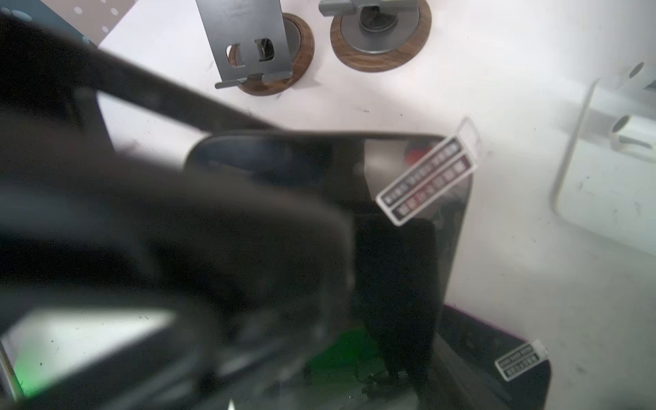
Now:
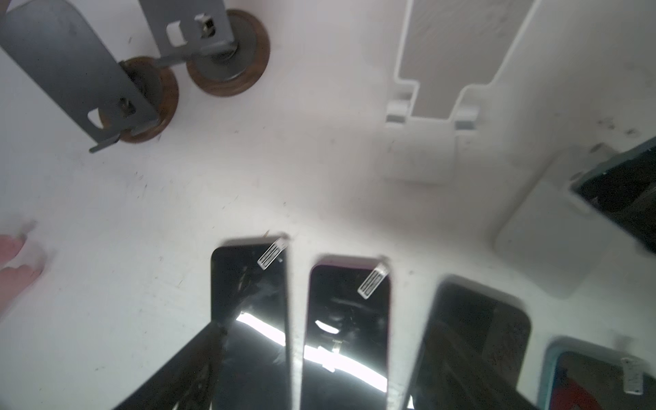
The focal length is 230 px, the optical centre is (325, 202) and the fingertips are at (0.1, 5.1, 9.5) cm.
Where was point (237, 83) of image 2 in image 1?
[384, 59]
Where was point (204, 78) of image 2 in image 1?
[348, 46]
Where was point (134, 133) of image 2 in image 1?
[264, 81]
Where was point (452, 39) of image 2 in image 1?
out of view
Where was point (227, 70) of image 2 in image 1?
[375, 43]
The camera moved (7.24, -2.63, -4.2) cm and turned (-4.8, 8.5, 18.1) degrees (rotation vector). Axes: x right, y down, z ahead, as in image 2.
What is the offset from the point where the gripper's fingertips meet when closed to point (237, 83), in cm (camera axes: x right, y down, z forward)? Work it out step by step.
Match in image 1: (384, 59)
Lens distortion: small
Without the rotation = (384, 59) rotated by (4.8, -8.5, -18.1) degrees = (300, 26)
Disparity in x = 300 − 237 = 63 px
Pixels from centre = 300 − 325 = -25 px
Depth = (focal length × move right − pixels from centre × move ahead) ÷ disparity = (230 × 7.24 − (-25) × (-4.2)) ÷ 63 = (1665.2 − 105) ÷ 63 = 1560.2 ÷ 63 = 24.8 cm
Right of the camera ≈ -9.5 cm
Down from the camera ≈ -12.0 cm
Offset = (right, down, depth) − fingertips = (-9.5, -12.0, 24.8) − (0.1, 5.1, 9.5) = (-9.6, -17.1, 15.3) cm
Is that point where the fingertips would close? no
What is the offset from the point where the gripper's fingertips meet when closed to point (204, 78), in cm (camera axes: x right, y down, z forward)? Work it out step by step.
Match in image 1: (348, 46)
Lens distortion: small
Without the rotation = (348, 46) rotated by (4.8, -8.5, -18.1) degrees = (258, 20)
Disparity in y = 20 − 78 = -58 px
Pixels from centre = 20 − 202 = -182 px
Depth = (focal length × move down − pixels from centre × move ahead) ÷ disparity = (230 × (-2.63) − (-182) × (-4.2)) ÷ (-58) = (-604.9 − 764.4) ÷ (-58) = -1369.3 ÷ (-58) = 23.6 cm
Right of the camera ≈ -12.5 cm
Down from the camera ≈ -11.9 cm
Offset = (right, down, depth) − fingertips = (-12.5, -11.9, 23.6) − (0.1, 5.1, 9.5) = (-12.6, -17.0, 14.1) cm
Is that point where the fingertips would close? no
